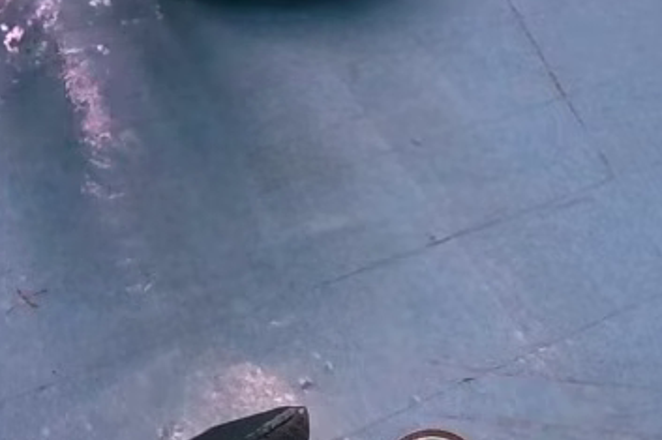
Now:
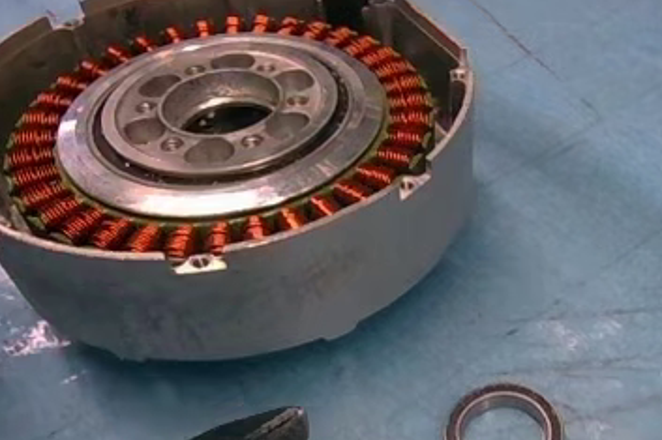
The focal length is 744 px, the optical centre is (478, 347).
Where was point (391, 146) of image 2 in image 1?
moved
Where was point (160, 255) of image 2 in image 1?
moved
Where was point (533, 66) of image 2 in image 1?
[563, 109]
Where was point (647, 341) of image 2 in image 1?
[588, 414]
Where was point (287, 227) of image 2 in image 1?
moved
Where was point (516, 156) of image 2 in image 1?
[520, 201]
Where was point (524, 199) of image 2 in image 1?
[515, 248]
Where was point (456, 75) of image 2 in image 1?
moved
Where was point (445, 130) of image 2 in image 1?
moved
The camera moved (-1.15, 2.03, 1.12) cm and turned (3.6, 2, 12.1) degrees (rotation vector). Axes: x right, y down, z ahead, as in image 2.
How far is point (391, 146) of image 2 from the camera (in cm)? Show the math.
Same point in image 1: it moved, so can't triangulate
Depth by eye ≈ 13.6 cm
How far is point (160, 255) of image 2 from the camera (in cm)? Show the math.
Same point in image 1: it moved, so can't triangulate
Depth by eye ≈ 10.6 cm
